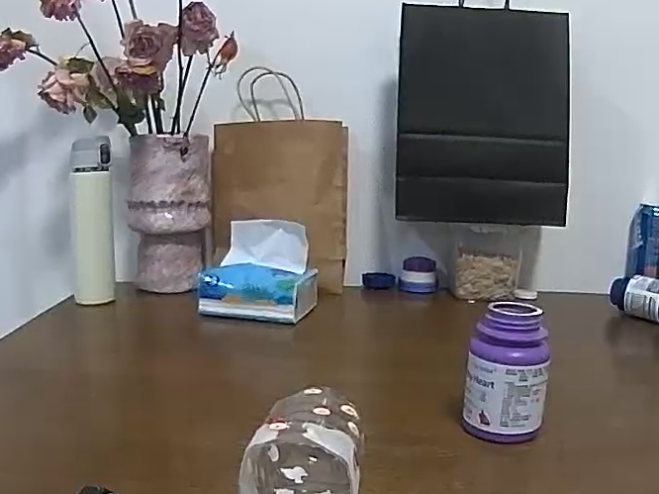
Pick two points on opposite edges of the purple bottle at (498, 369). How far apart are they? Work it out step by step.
Real size ≈ 6.3 cm
Edge pixels: (466, 366), (548, 376)
Size in pixels = √((548 − 466)² + (376 − 366)²) = 83 px
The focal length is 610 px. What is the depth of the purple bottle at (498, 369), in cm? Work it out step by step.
Distance = focal length × real size ÷ size in pixels = 610 × 6.3 ÷ 83 = 46.3 cm
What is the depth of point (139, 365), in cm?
58.3
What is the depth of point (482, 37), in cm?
81.5
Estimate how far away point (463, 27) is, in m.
0.813
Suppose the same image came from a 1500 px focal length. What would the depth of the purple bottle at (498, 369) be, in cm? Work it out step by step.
Distance = focal length × real size ÷ size in pixels = 1500 × 6.3 ÷ 83 = 113.9 cm
